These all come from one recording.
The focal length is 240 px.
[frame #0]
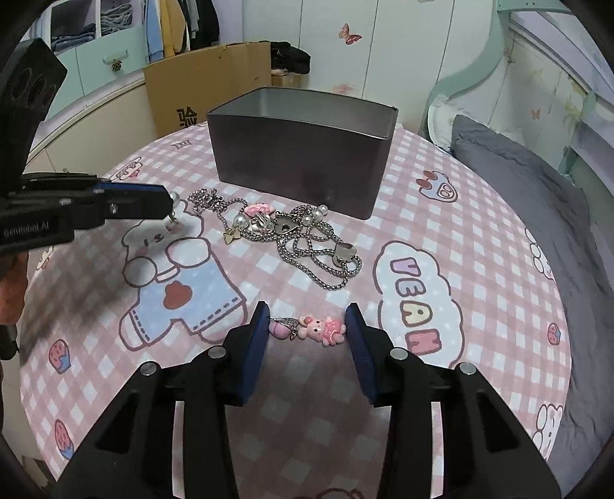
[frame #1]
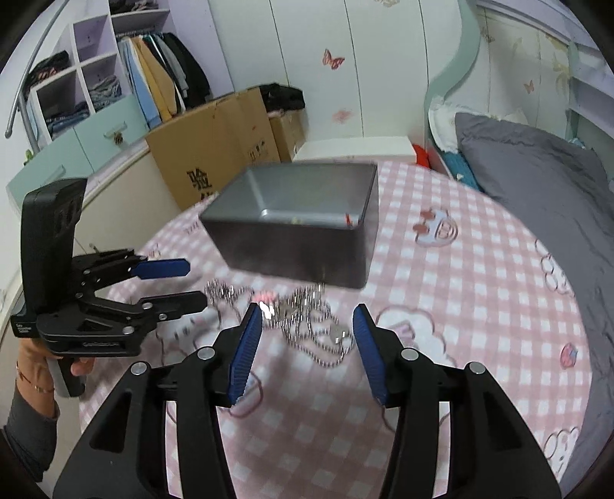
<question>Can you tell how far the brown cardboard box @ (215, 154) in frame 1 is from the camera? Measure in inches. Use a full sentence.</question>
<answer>Along the camera's viewing axis, the brown cardboard box @ (215, 154) in frame 1 is 30.1 inches out.</answer>
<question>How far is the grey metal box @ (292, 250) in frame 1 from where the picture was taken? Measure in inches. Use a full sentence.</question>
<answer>The distance between the camera and the grey metal box @ (292, 250) in frame 1 comes out to 6.9 inches.</answer>
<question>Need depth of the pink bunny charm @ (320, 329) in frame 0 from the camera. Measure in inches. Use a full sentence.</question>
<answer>In camera coordinates, the pink bunny charm @ (320, 329) in frame 0 has a depth of 4.7 inches.</answer>
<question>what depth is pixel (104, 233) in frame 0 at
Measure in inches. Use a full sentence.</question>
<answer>The photo places pixel (104, 233) in frame 0 at a depth of 6.1 inches.</answer>
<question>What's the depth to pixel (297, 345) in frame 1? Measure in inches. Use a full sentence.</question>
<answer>The depth of pixel (297, 345) in frame 1 is 6.4 inches.</answer>
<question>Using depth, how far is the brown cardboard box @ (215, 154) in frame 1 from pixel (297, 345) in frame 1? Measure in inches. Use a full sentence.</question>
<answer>distance from the brown cardboard box @ (215, 154) in frame 1 to pixel (297, 345) in frame 1 is roughly 31.4 inches</answer>
